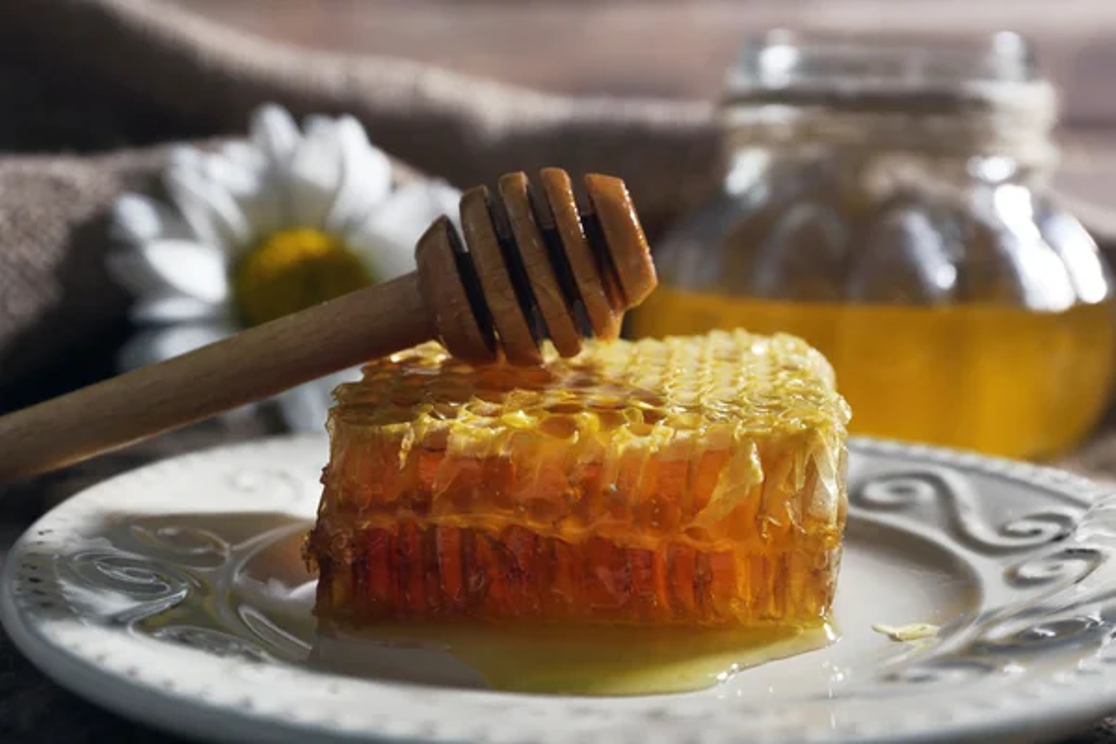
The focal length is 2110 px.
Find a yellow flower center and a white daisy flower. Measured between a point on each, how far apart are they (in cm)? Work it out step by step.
Yellow flower center: pixel (294, 274), depth ~ 40.6 cm
White daisy flower: pixel (265, 237), depth ~ 41.0 cm
Difference in the image plane ~ 1.0 cm
Depth difference = 41.0 - 40.6 = 0.4 cm
Straight-line distance = sqrt(difference in the image plane**2 + depth difference**2) = sqrt(1.0**2 + 0.4**2) = 1.1 cm
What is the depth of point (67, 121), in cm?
47.2
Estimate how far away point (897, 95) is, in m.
0.394
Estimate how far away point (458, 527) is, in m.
0.299
